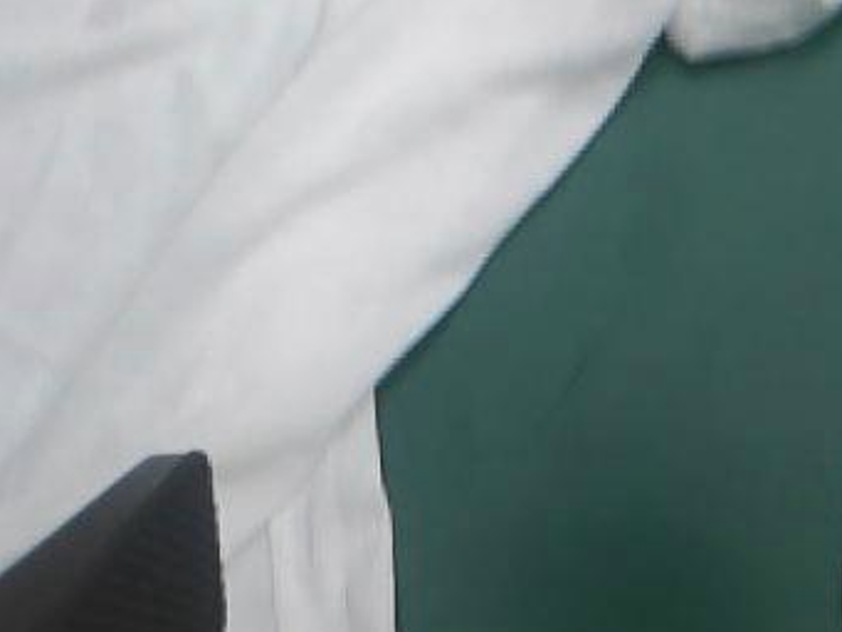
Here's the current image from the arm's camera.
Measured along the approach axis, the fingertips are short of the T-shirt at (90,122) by 10.5 inches.
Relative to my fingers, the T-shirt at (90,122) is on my left.
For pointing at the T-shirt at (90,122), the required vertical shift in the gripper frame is down.
